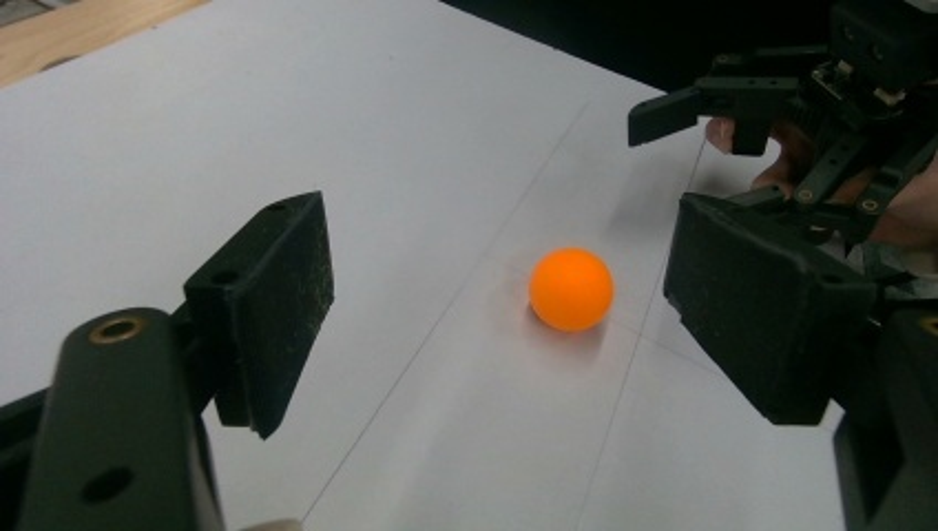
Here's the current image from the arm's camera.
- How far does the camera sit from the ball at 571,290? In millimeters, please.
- 217 millimeters.
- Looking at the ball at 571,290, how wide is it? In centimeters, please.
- 3.9 centimeters.
